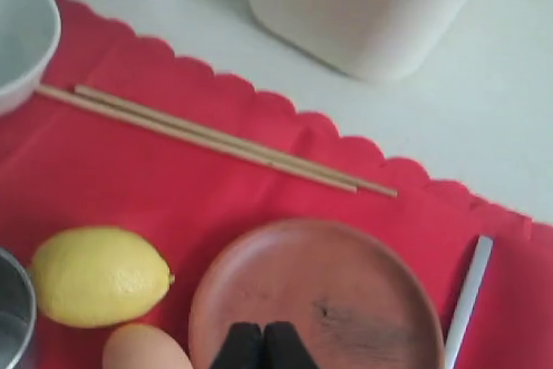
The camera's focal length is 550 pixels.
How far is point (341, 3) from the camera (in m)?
0.385
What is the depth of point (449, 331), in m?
0.344
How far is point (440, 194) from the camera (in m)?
0.396
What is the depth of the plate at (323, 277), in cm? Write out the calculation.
Physical span ≈ 14.8 cm
Edge pixels: (204, 277), (442, 362)
Span in the image = sqrt((442 - 204)^2 + (362 - 277)^2) = 253 px
Distance = focal length * physical span / span in the image = 550 * 14.8 / 253 = 32.2 cm
